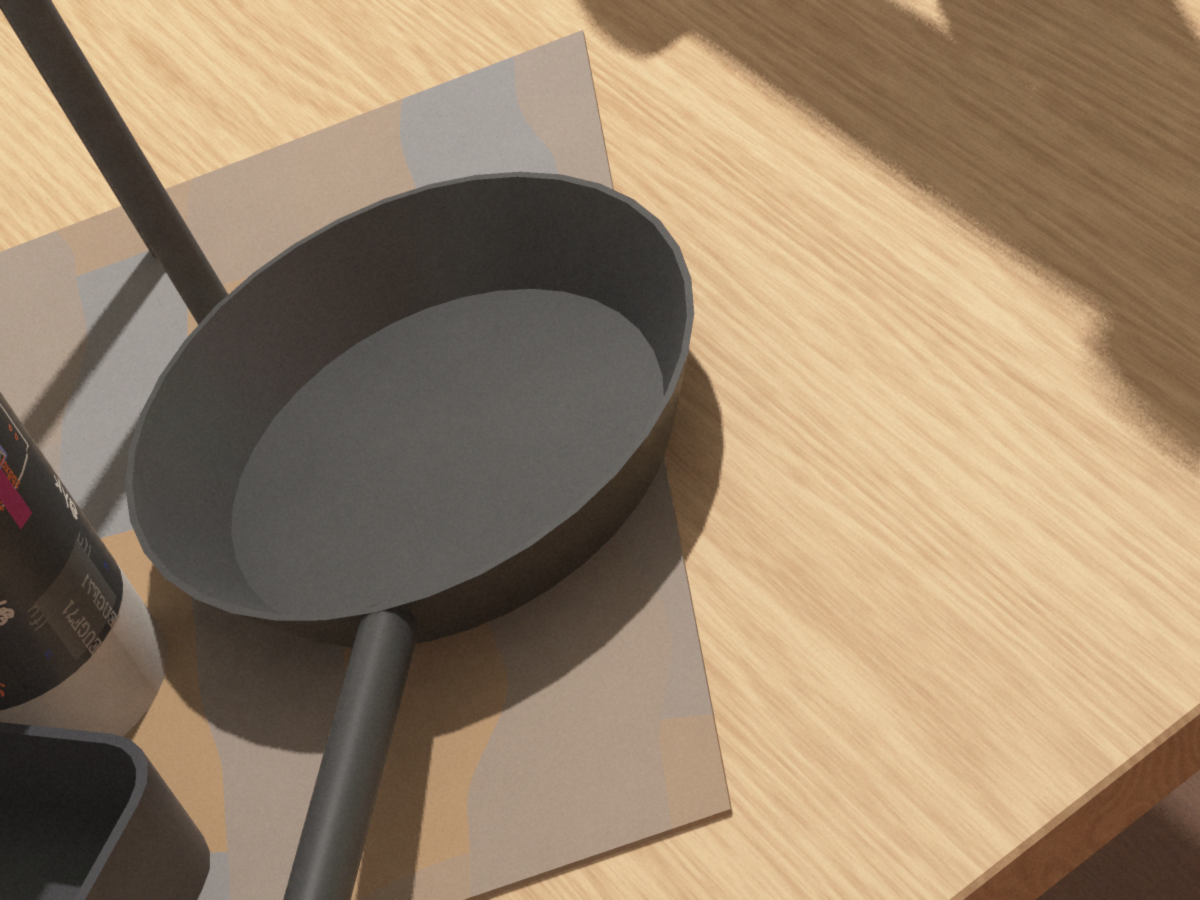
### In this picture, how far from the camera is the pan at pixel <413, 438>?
The pan at pixel <413, 438> has a depth from the camera of 1.37 m.

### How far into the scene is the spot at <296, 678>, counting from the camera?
Relative to the camera, the spot at <296, 678> sits at a depth of 1.31 m.

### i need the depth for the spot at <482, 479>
The distance from the camera to the spot at <482, 479> is 1.34 m.

